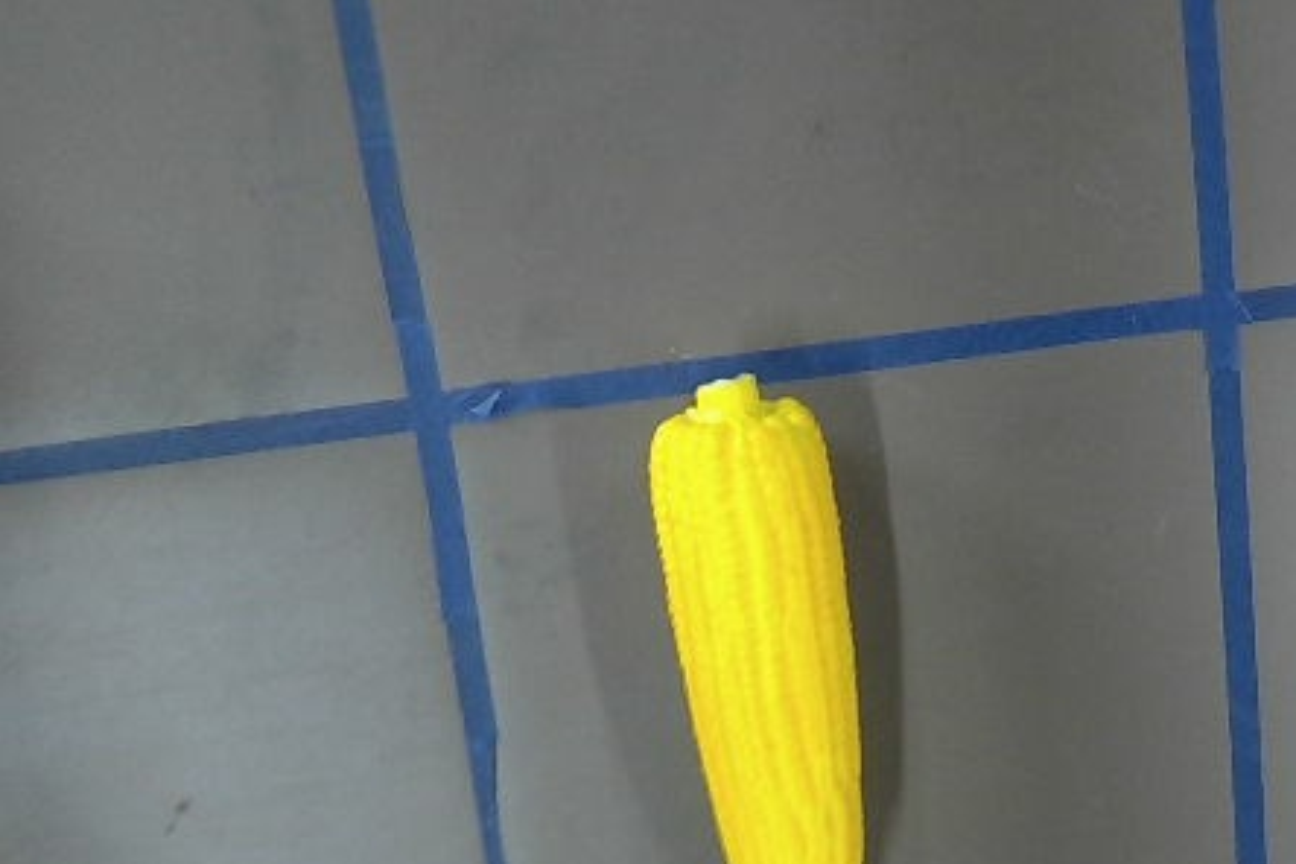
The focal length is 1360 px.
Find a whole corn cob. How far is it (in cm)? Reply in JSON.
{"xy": [742, 497], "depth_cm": 36.1}
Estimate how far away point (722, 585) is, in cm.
36.6
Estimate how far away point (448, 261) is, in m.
0.388
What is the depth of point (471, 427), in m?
0.398
